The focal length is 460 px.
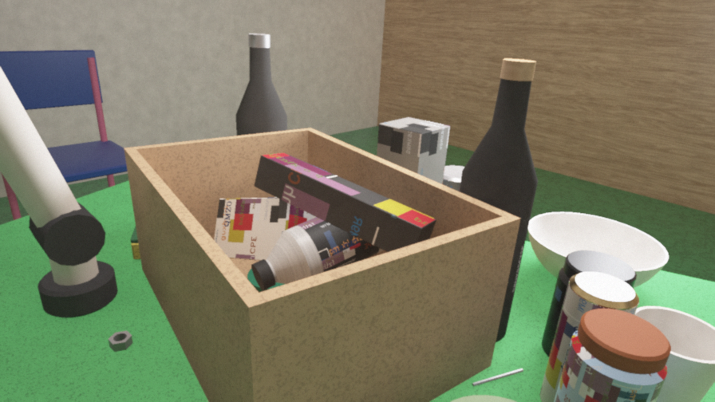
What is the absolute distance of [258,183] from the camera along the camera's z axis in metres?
0.513

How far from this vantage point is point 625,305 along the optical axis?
359 millimetres

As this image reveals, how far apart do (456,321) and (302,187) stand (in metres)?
0.206

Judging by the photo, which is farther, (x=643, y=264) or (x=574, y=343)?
(x=643, y=264)

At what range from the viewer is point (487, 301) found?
42.8 cm

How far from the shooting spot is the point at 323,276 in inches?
12.04

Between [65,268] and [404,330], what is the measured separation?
0.389m

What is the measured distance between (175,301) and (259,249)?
11.2 cm

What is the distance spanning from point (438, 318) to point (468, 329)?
5.4 centimetres

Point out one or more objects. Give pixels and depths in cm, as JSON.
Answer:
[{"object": "jar", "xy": [614, 360], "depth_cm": 30.7}, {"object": "bowl", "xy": [595, 238], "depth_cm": 70.0}, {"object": "nut", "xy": [120, 340], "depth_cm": 47.0}, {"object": "box", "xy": [254, 226], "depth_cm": 54.9}]

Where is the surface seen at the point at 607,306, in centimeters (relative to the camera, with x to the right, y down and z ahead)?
(19.7, 8.3, 35.9)

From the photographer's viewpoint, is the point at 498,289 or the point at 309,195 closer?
the point at 498,289

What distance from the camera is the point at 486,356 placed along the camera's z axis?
46.4 centimetres

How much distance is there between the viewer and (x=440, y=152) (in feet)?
2.127

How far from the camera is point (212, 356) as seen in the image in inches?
14.56

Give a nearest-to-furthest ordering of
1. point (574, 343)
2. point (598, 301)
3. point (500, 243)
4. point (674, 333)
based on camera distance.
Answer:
point (574, 343) → point (598, 301) → point (500, 243) → point (674, 333)

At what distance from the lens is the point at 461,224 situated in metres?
0.459

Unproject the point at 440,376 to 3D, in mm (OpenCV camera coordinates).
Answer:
(77, 163, 424)
